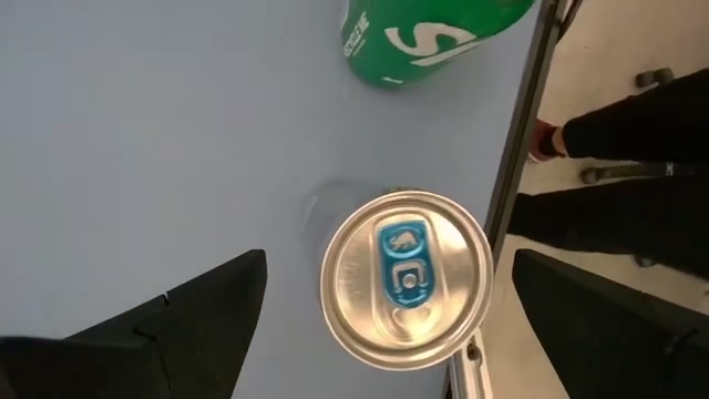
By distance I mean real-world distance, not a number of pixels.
The distance from the point at (637, 358) to the point at (123, 165) is 23.1 centimetres.
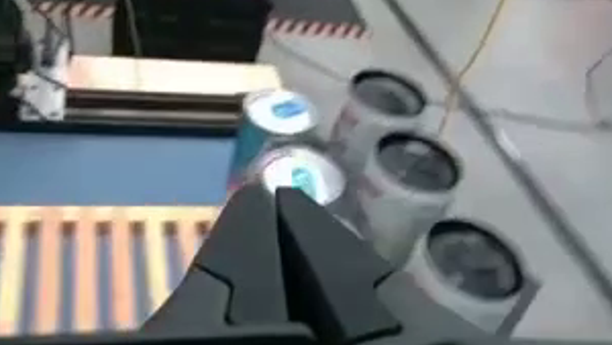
The distance from the point at (535, 19) to the point at (398, 303) is 364.8 centimetres.
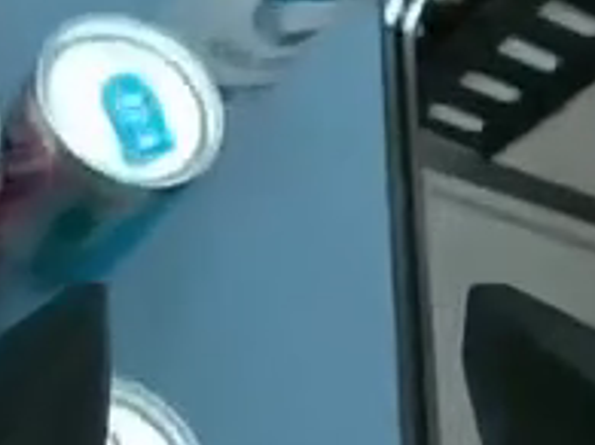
The distance from the point at (553, 16) to the point at (480, 239) is 110.4 centimetres.
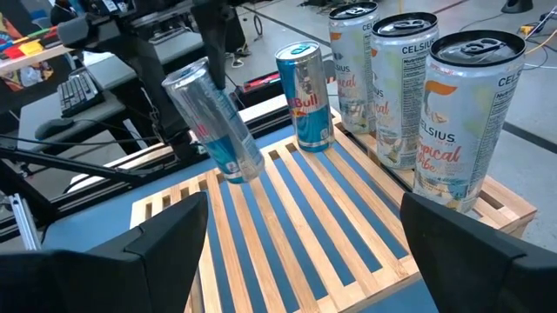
The distance from the point at (412, 157) to the point at (461, 174) is 7.9 centimetres.
